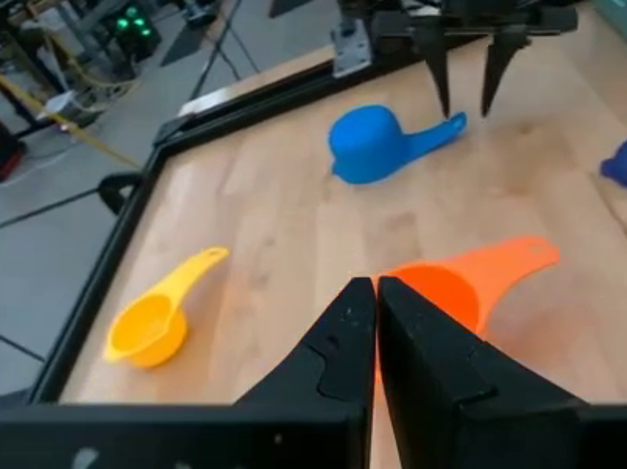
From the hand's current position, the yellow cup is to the left.
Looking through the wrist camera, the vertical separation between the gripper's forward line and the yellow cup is 191 mm down.
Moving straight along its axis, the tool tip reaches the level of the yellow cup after 288 mm.
